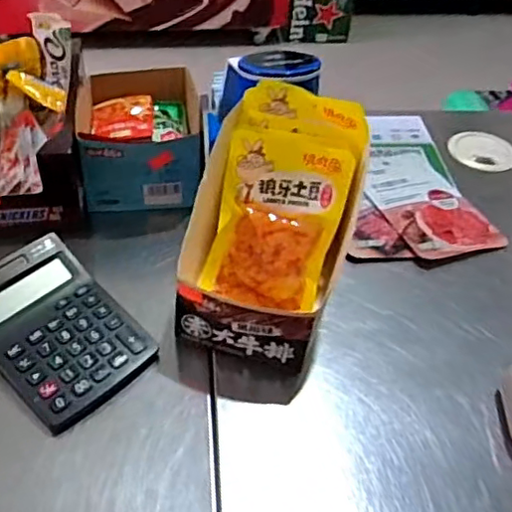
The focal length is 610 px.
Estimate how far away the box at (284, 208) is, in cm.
45.5
